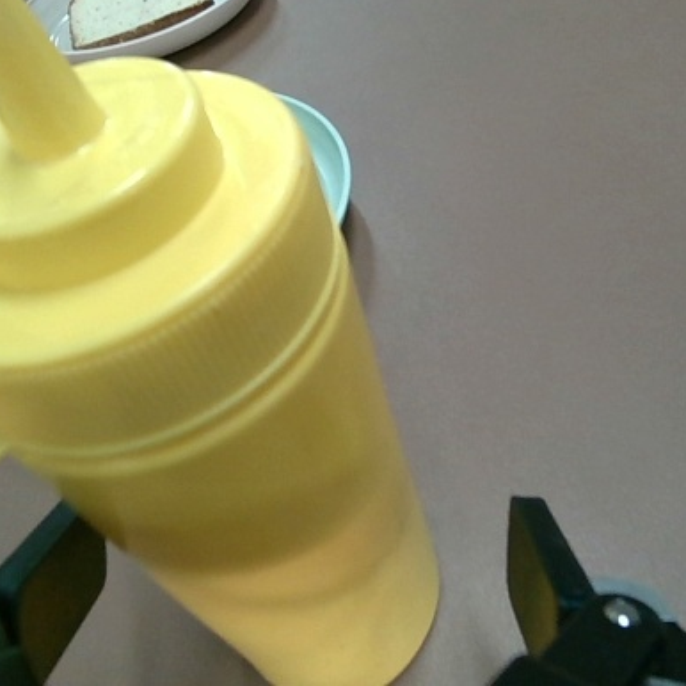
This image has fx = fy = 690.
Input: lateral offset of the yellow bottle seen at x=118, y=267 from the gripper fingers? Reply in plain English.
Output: Compared with the fingertips, the yellow bottle seen at x=118, y=267 sits off to the side by 1.8 cm to the left.
